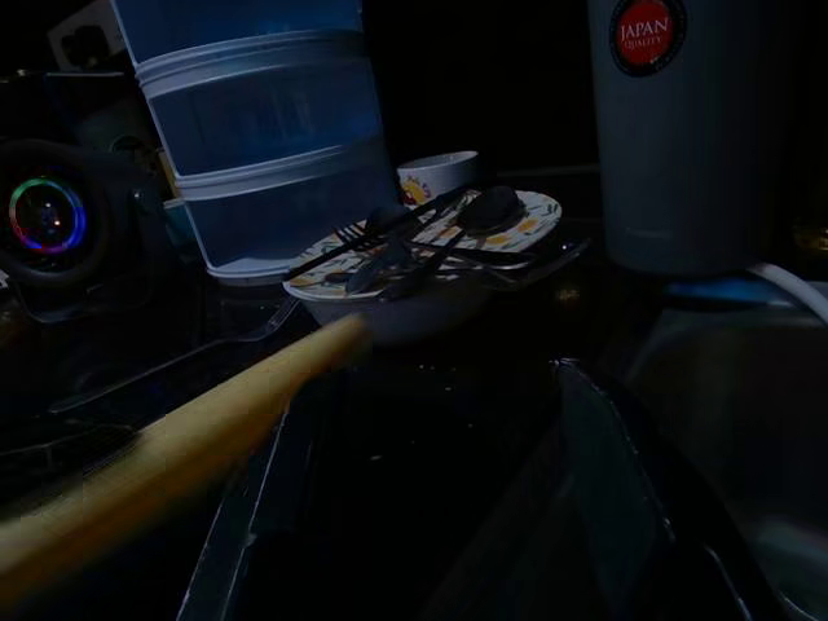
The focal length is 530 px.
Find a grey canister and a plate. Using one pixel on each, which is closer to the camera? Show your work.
Grey canister: at (688, 74), depth ≈ 29.7 cm
Plate: at (541, 216), depth ≈ 35.0 cm
Comparison: 29.7 < 35.0
Closer to the camera: grey canister
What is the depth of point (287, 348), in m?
0.29
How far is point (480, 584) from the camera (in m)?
0.20
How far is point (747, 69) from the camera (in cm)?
29.9
